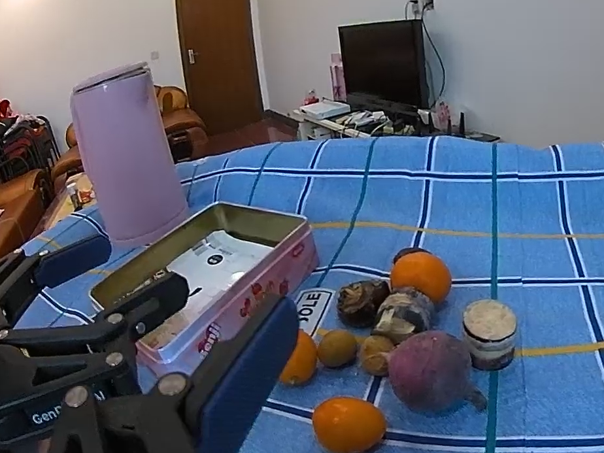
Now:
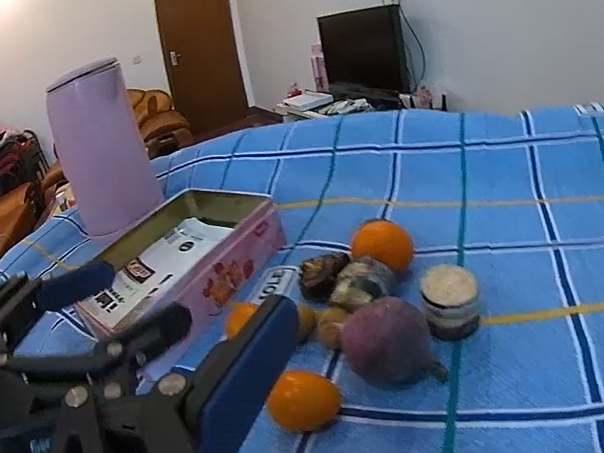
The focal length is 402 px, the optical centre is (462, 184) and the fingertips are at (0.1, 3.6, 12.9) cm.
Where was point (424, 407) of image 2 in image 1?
[464, 433]
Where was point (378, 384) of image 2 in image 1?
[422, 411]
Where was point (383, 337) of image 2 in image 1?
[431, 369]
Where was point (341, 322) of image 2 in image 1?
[387, 352]
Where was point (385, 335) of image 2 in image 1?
[434, 368]
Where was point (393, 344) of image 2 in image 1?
[440, 376]
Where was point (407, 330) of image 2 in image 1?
[453, 363]
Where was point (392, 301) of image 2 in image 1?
[439, 334]
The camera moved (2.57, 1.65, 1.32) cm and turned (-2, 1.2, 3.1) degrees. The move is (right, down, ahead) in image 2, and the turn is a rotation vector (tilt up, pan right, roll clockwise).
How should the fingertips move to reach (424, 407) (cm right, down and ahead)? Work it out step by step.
Same point in image 1: (464, 433)
Lens distortion: too large to triangulate
Depth ≈ 19.3 cm
Right of the camera ≈ -2.1 cm
Down from the camera ≈ 12.1 cm
From the fingertips = (right, down, depth) - fingertips = (-2.1, 12.1, 19.3) - (0.1, 3.6, 12.9) = (-2.2, 8.5, 6.4) cm
Between the fingers? no
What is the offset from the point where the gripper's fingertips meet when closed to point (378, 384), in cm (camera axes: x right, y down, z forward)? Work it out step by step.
Same point in image 1: (422, 411)
Lens distortion: too large to triangulate
Depth ≈ 19.7 cm
Right of the camera ≈ -4.6 cm
Down from the camera ≈ 11.0 cm
From the fingertips = (right, down, depth) - fingertips = (-4.6, 11.0, 19.7) - (0.1, 3.6, 12.9) = (-4.7, 7.4, 6.8) cm
Between the fingers? no
